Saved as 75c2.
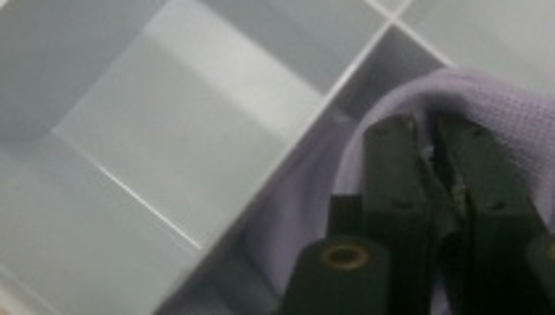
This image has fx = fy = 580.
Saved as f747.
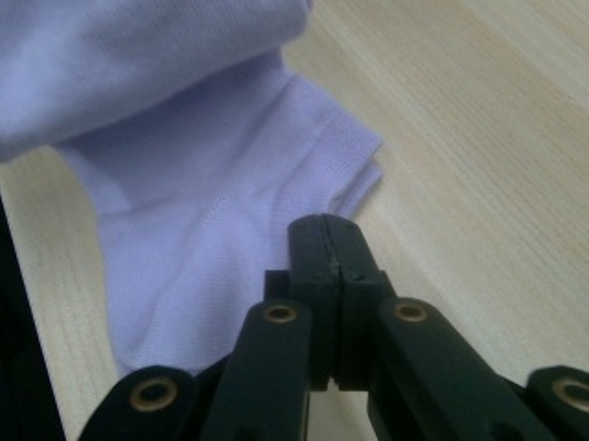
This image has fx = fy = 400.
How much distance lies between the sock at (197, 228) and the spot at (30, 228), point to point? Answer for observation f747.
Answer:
roughly 5.9 centimetres
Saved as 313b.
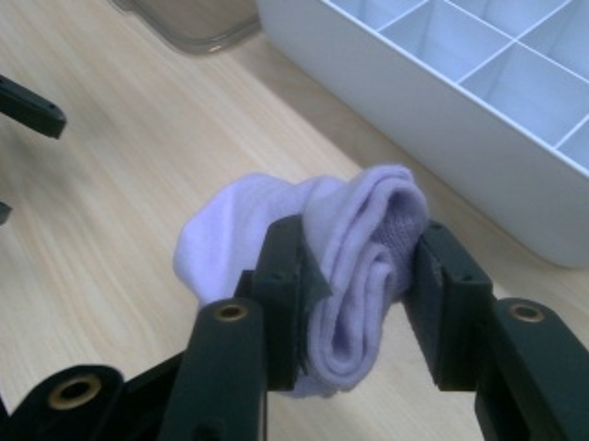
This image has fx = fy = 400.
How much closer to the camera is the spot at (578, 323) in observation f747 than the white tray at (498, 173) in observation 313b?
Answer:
8.8 centimetres
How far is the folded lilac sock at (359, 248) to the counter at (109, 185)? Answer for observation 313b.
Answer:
roughly 23.9 centimetres
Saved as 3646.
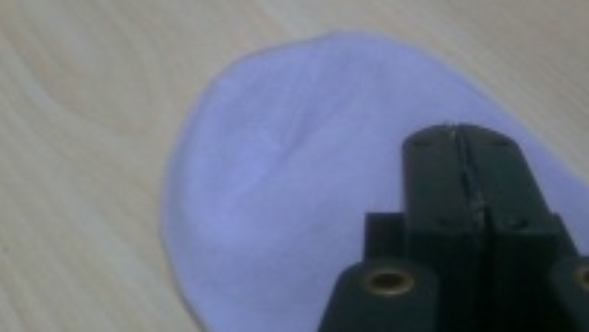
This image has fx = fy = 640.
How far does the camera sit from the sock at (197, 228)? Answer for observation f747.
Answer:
roughly 12.7 centimetres
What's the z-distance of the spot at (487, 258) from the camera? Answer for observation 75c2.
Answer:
roughly 7.0 centimetres
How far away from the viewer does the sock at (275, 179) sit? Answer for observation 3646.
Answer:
roughly 15.4 centimetres
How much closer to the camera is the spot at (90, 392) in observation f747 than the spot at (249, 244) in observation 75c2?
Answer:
4.5 centimetres
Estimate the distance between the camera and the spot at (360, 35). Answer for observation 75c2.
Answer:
roughly 13.6 centimetres
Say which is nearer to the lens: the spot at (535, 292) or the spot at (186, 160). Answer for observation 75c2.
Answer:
the spot at (535, 292)
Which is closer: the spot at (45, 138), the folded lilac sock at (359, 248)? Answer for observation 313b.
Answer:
the folded lilac sock at (359, 248)
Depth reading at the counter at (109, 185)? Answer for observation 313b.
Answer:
roughly 27.5 centimetres
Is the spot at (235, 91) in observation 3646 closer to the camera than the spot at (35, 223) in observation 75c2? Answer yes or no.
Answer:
no
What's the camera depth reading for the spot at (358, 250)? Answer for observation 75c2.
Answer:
roughly 6.9 centimetres
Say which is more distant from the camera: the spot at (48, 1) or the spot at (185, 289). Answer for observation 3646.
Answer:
the spot at (48, 1)
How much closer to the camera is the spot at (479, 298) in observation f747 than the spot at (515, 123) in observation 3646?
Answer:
4.0 centimetres
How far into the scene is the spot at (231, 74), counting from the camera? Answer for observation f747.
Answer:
roughly 14.0 centimetres
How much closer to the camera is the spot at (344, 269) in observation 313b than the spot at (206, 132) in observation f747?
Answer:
5.9 centimetres
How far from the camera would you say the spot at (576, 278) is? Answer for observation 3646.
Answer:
roughly 6.4 centimetres
